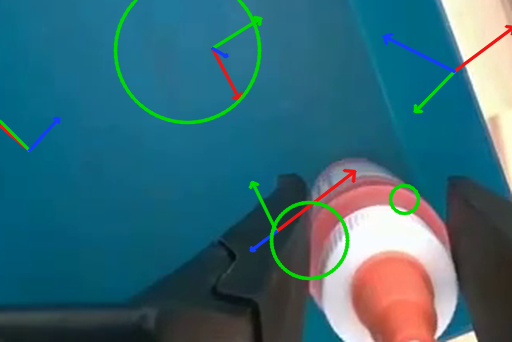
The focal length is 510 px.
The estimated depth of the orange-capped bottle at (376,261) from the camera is 0.09m.
